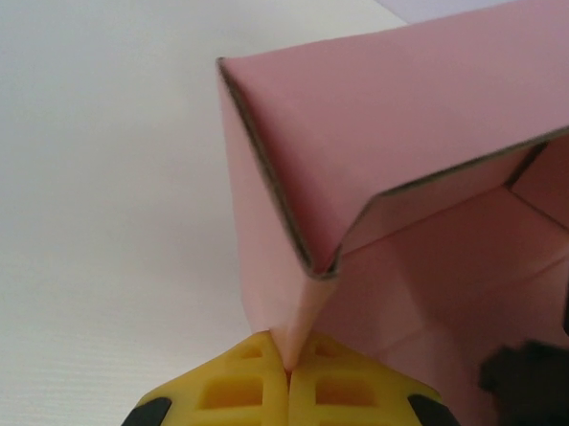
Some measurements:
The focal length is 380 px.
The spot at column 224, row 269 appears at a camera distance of 0.297 m.
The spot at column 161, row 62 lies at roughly 0.313 m from the camera.
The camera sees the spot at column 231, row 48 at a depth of 0.351 m.
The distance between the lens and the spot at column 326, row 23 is 0.421 m.
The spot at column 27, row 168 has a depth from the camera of 0.248 m.
